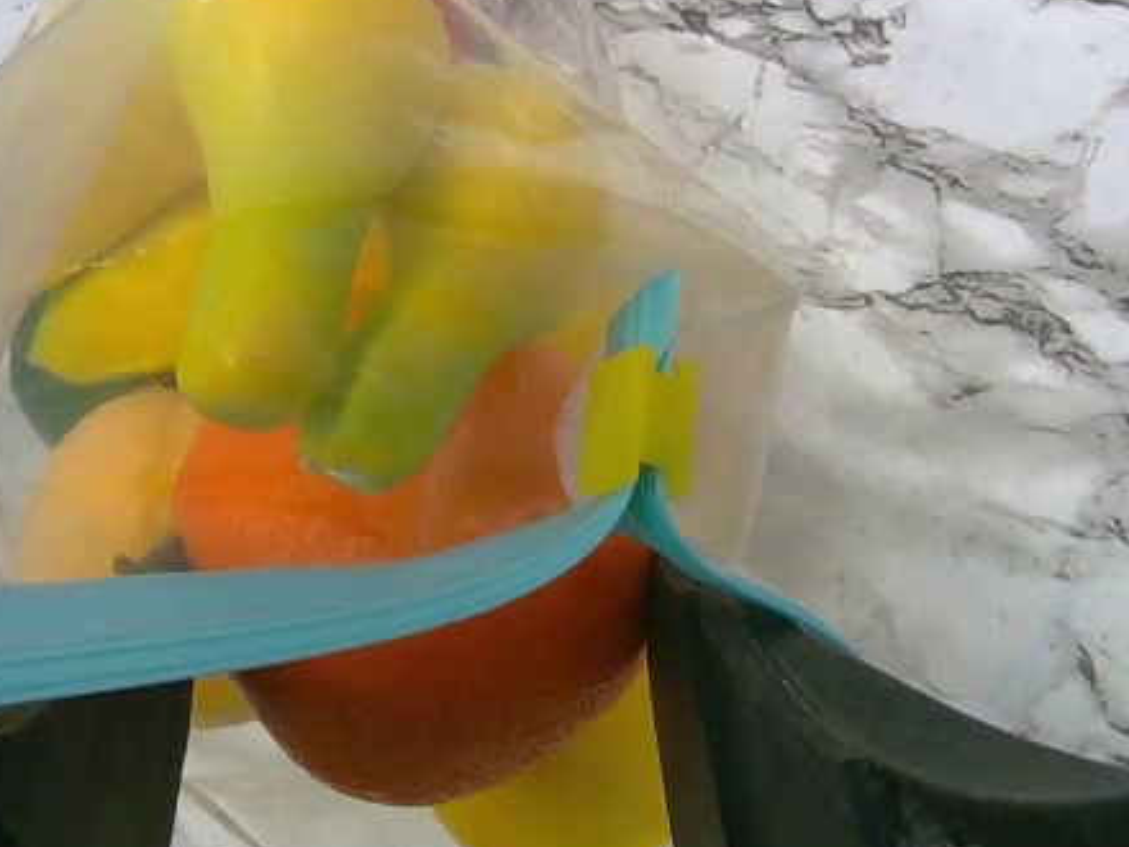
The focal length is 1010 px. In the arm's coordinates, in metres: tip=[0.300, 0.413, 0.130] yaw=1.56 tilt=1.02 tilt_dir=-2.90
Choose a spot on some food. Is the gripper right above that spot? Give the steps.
Food: pixel (581, 820)
Where the gripper would land: (443, 573)
Error right in the image ≈ 0.009 m
Error up in the image ≈ -0.043 m
Image right, in the arm's axes = (cos(yaw), sin(yaw)) = (cos(1.56), sin(1.56)) = (0.011, 1.000)
Image up, in the arm's axes = (-sin(yaw), cos(yaw)) = (-1.000, 0.011)
Move = error right × image right + error up × image up = 0.009 × (0.011, 1.000) + (-0.043) × (-1.000, 0.011) = (0.043, 0.009) m
Target = tip + move = (0.300, 0.413) + (0.043, 0.009) = (0.343, 0.422) m
Distance to move = √(0.043² + 0.009²) = 0.044 m
Lined up (within 0.02 m)? 0.044 ≥ 0.02, so no
